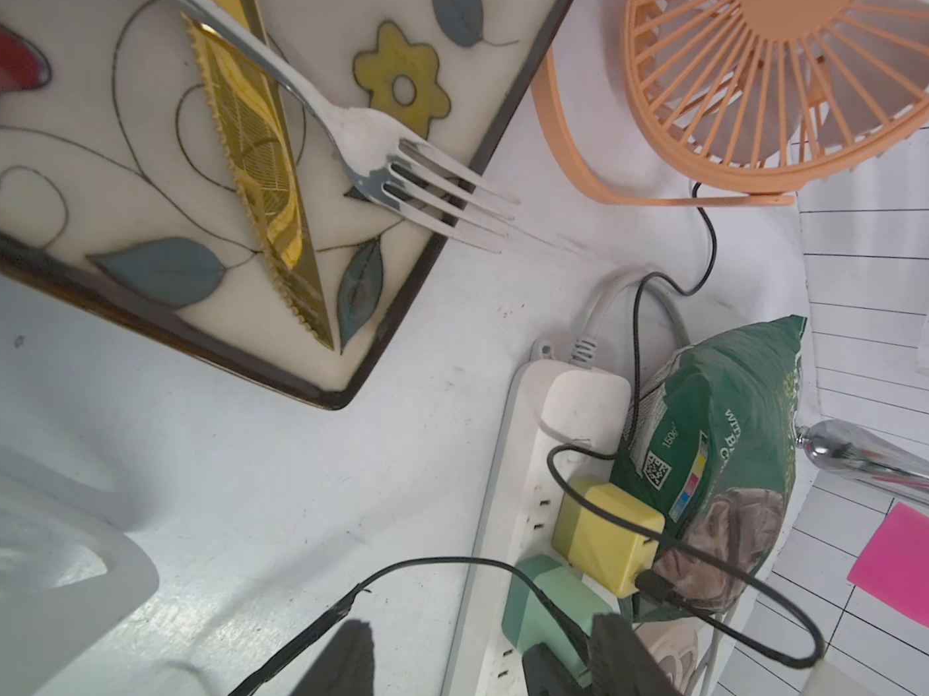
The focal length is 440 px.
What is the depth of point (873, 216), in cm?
37.7
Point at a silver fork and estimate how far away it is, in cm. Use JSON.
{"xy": [359, 134], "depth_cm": 13.8}
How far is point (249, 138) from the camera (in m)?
0.121
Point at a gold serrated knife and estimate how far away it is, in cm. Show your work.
Position in the image: (265, 157)
Endpoints: (235, 188), (294, 170)
Size in the image = sqrt((294 - 235)^2 + (188 - 170)^2) = 62 px
True size: about 1.7 cm
Depth = focal length * true size / size in the image = 440 * 1.7 / 62 = 12.1 cm
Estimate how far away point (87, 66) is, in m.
0.100
